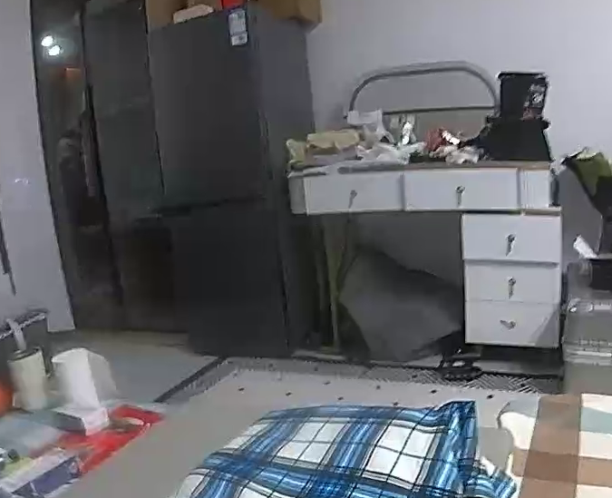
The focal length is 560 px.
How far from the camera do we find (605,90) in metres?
1.850

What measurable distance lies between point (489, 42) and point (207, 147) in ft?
3.709

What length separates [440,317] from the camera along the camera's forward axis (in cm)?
190.9

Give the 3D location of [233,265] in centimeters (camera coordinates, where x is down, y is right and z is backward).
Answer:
(5.8, -27.2, -213.3)

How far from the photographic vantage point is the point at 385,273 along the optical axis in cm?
208.4

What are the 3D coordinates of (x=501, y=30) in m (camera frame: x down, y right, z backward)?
(-0.876, 0.719, -1.979)

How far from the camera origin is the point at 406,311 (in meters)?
1.974

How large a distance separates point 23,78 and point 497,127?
216.5 cm

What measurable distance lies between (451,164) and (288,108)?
70.4cm

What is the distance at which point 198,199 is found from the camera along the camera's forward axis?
213.9 cm

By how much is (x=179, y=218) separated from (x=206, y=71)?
0.580 meters

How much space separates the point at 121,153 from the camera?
7.599ft

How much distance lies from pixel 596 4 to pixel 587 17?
7.0 centimetres

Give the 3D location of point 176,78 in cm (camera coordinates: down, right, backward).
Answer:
(-67.7, -49.2, -209.3)

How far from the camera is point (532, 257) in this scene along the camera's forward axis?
1689mm

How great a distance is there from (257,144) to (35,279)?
1.427 meters

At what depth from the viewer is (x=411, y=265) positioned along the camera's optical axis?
209.3 centimetres

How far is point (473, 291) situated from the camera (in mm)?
1807
